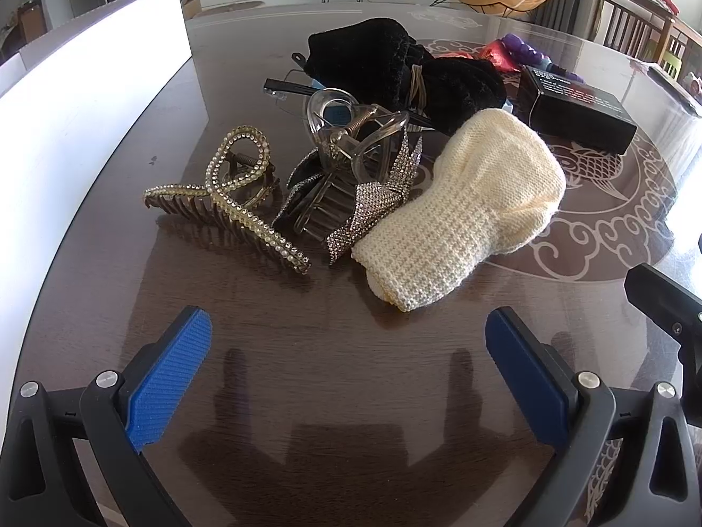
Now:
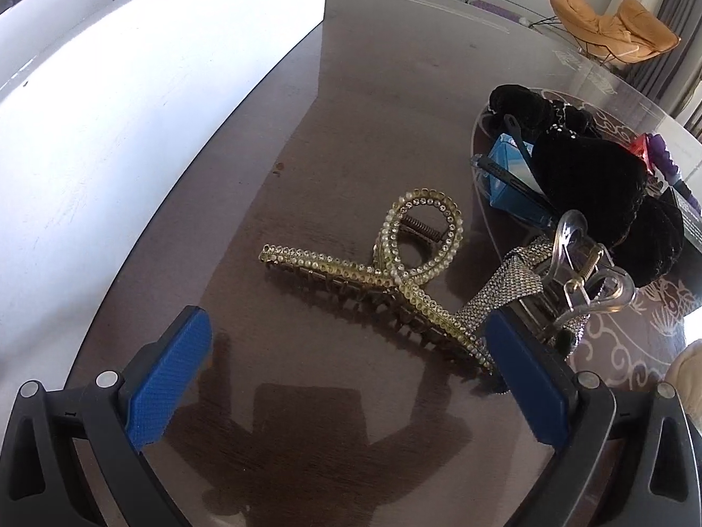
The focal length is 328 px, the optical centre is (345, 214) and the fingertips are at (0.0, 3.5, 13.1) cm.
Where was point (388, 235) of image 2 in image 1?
[212, 167]
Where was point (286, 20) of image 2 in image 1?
[153, 63]
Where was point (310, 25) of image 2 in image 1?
[180, 62]
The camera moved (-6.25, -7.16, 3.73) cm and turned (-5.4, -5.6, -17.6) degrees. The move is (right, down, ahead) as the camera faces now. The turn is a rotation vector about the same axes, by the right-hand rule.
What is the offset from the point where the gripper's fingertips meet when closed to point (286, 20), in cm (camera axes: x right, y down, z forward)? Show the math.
Match in image 1: (153, 63)
Lens distortion: too large to triangulate
Depth by eye ≈ 22.7 cm
Right of the camera ≈ -4.8 cm
Down from the camera ≈ -15.6 cm
Offset = (right, down, depth) - fingertips = (-4.8, -15.6, 22.7) - (0.0, 3.5, 13.1) = (-4.8, -19.1, 9.6) cm
Between the fingers? no
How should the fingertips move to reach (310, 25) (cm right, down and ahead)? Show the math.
Match in image 1: (180, 62)
Lens distortion: too large to triangulate
Depth by eye ≈ 27.8 cm
Right of the camera ≈ -3.4 cm
Down from the camera ≈ -18.3 cm
Offset = (right, down, depth) - fingertips = (-3.4, -18.3, 27.8) - (0.0, 3.5, 13.1) = (-3.4, -21.8, 14.7) cm
Between the fingers? no
